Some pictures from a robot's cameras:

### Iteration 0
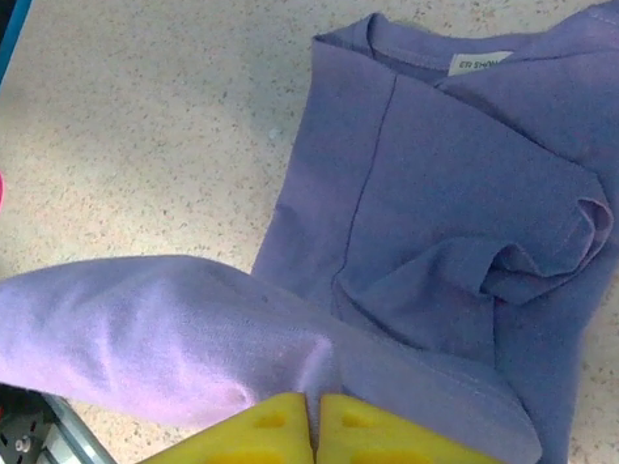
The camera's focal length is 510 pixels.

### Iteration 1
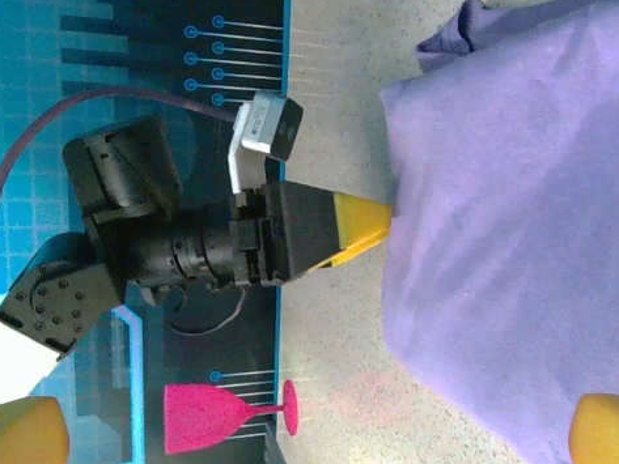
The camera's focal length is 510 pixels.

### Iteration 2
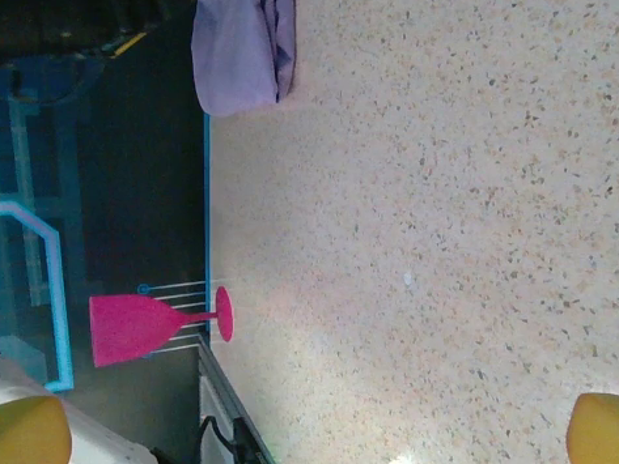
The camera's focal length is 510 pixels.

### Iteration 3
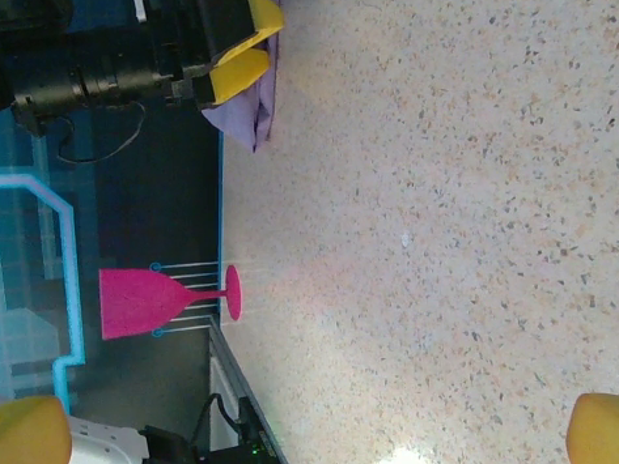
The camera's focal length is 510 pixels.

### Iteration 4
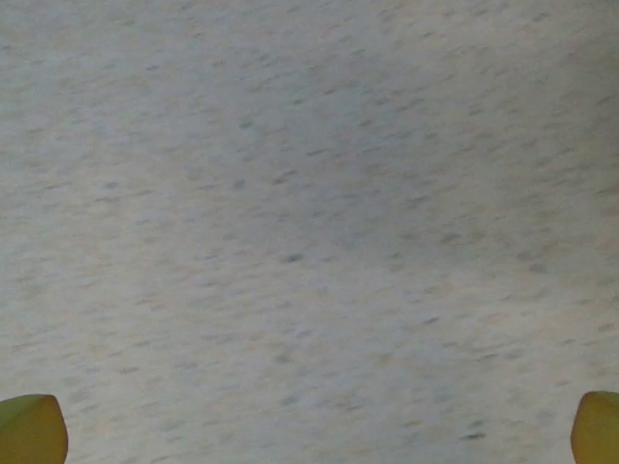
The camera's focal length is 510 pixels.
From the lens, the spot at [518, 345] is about twenty centimetres away.
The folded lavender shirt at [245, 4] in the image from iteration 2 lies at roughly forty-six centimetres from the camera.
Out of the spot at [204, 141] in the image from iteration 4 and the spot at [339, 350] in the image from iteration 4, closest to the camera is the spot at [339, 350] in the image from iteration 4.
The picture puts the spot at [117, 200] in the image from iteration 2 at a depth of seventy-two centimetres.
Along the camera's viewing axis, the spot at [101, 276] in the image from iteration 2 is seventy-four centimetres out.
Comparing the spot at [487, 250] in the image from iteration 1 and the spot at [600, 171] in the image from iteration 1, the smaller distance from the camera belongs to the spot at [600, 171] in the image from iteration 1.
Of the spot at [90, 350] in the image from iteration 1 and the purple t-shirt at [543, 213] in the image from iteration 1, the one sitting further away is the spot at [90, 350] in the image from iteration 1.
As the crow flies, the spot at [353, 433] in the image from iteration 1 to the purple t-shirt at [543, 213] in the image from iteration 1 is thirty-four centimetres.
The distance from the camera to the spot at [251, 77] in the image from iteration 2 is forty-seven centimetres.
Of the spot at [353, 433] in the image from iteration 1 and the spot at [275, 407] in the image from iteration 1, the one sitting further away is the spot at [275, 407] in the image from iteration 1.
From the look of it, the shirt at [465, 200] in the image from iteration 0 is twenty-seven centimetres from the camera.
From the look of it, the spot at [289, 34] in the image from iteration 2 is forty-three centimetres from the camera.
